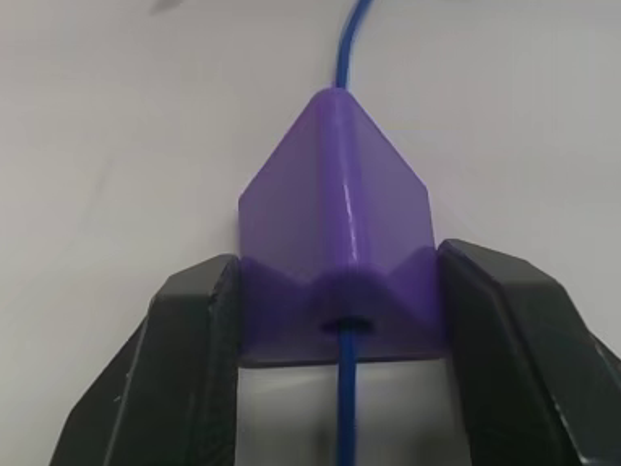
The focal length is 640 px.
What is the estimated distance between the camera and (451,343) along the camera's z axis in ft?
0.291

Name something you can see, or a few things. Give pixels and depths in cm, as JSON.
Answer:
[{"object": "purple wedge", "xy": [336, 229], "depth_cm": 8.2}]

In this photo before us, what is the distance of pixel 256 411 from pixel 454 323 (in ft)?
0.107

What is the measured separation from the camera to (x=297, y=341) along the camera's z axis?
0.089 metres

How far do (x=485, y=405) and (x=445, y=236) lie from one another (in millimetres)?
37

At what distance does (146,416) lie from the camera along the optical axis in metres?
0.063

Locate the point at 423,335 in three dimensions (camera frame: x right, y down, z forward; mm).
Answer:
(15, 14, 88)

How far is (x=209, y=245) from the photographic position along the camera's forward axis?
111mm

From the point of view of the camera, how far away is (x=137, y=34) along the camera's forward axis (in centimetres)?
13.7

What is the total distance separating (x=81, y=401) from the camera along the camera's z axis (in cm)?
6.7

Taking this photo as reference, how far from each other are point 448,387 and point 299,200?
3.6cm

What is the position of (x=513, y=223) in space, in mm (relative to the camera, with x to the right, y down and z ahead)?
(34, -2, 110)

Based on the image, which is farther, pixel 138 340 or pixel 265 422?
pixel 265 422

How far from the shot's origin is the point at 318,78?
12.6cm

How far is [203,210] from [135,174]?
0.63 inches

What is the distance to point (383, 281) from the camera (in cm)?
8.0
